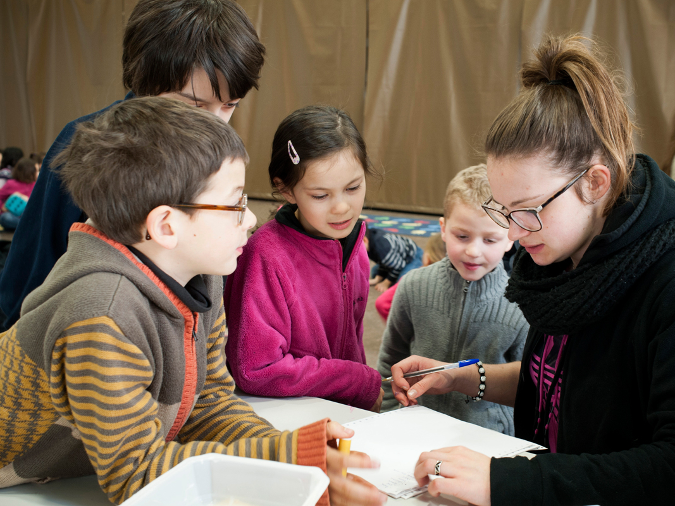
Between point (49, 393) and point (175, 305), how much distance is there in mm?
226

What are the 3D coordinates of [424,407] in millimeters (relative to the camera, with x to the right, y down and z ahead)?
(186, 330, 1245)

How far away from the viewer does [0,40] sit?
893cm

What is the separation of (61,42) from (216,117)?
891 cm

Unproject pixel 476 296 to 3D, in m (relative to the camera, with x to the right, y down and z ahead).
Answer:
(0.39, 0.12, 1.66)

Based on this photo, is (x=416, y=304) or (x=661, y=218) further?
(x=416, y=304)

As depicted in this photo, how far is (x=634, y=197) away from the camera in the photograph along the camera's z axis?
984mm

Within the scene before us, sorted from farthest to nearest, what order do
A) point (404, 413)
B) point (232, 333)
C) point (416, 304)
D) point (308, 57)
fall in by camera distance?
point (308, 57)
point (416, 304)
point (232, 333)
point (404, 413)

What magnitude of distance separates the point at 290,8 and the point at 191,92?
6.41m

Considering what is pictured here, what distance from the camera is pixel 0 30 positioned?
8880mm

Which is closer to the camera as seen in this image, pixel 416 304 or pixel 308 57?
pixel 416 304

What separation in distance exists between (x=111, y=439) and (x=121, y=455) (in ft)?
0.12

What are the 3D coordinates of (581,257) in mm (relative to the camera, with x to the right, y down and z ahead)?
(461, 9, 1110)

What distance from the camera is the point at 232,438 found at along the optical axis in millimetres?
1070

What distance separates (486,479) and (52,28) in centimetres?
953

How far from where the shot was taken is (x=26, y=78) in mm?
8816

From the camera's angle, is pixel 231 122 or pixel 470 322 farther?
pixel 231 122

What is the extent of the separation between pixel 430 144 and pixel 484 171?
5105 mm

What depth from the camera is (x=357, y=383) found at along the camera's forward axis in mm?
1462

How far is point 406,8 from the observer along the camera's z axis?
21.6 ft

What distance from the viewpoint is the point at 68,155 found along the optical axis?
952 millimetres

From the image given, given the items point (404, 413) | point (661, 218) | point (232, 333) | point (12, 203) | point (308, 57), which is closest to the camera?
point (661, 218)

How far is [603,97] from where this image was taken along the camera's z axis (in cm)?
98
